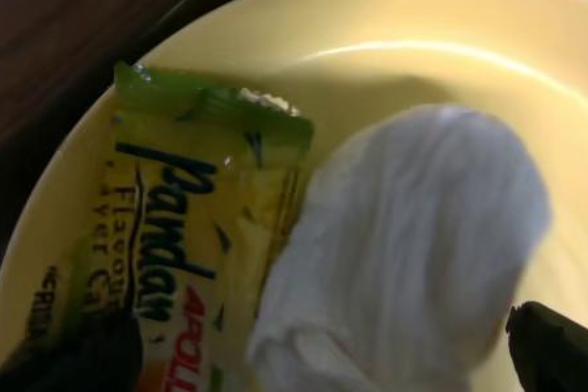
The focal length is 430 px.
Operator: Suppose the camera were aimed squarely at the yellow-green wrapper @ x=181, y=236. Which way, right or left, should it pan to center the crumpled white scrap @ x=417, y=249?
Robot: right
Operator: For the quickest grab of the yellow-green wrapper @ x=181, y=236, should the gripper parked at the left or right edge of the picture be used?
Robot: left
